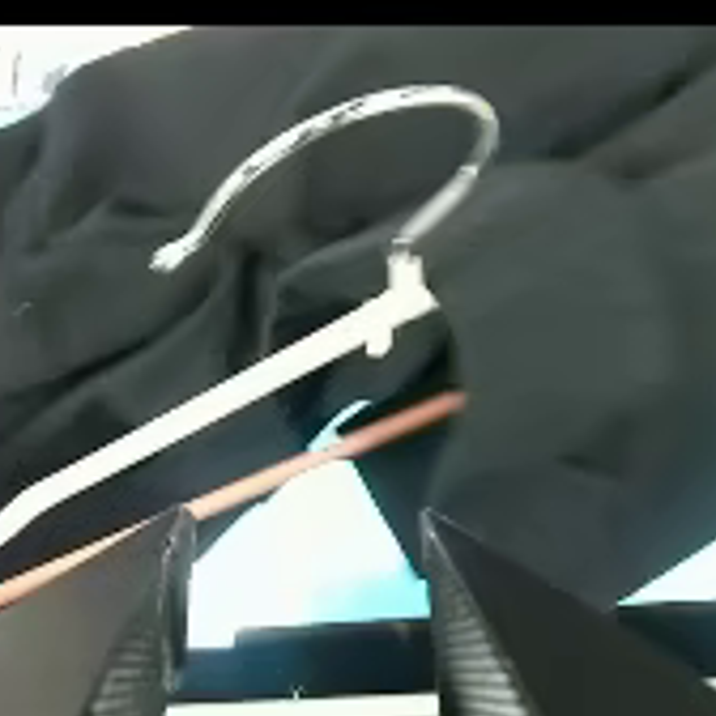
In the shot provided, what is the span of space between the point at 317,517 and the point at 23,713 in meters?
0.395

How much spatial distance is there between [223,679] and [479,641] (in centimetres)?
37.6

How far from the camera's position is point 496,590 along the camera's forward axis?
0.134 meters

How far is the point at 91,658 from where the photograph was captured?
0.382 feet

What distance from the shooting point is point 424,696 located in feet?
1.561

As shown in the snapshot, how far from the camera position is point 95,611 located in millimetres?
122

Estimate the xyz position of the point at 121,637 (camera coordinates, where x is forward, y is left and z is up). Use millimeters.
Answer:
(125, 31, -37)

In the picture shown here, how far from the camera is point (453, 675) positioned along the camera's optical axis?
0.154m

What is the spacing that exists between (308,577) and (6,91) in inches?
11.74

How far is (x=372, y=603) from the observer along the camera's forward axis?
0.483 metres

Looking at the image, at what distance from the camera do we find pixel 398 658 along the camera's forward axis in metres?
0.479

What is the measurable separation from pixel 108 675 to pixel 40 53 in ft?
1.513

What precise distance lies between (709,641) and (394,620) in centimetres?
14.9

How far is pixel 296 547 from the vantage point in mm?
488

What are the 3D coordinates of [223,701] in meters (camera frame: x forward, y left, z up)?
(0.480, 0.067, -0.174)

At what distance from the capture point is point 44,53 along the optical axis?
1.690ft

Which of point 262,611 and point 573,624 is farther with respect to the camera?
point 262,611

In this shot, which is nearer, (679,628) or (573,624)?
(573,624)

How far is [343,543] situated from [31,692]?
39.1cm

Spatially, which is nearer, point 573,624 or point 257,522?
point 573,624

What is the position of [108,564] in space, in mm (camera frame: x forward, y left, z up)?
(137, 36, -30)
